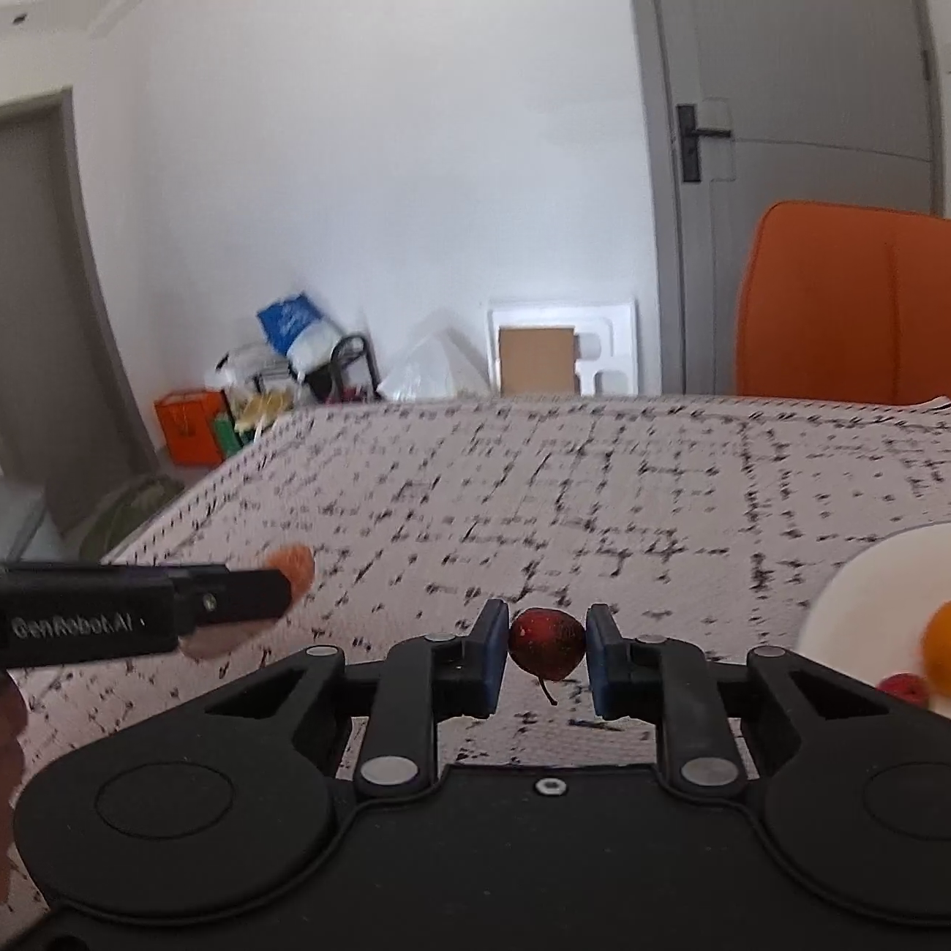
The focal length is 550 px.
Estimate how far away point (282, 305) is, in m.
1.67
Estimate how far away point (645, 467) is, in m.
0.34
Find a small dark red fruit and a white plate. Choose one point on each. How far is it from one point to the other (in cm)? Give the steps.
Small dark red fruit: pixel (547, 644), depth ≈ 11.7 cm
White plate: pixel (902, 579), depth ≈ 19.0 cm
Gap across the image ≈ 14.6 cm
Depth gap = 19.0 − 11.7 = 7.3 cm
Straight-line distance = √(gap across the image² + depth gap²) = √(14.6² + 7.3²) = 16.3 cm
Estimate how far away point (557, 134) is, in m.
1.34
